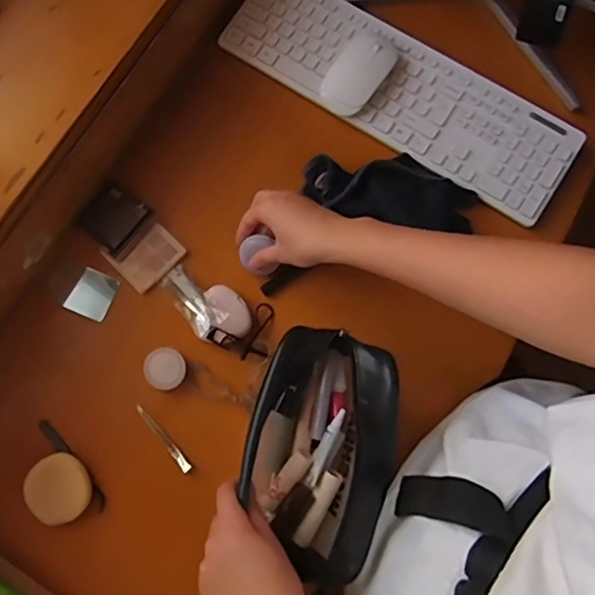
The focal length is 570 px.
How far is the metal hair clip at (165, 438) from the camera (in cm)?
59.8
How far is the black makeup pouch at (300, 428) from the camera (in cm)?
52.7
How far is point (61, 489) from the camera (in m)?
0.566
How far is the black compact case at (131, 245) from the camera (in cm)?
65.2
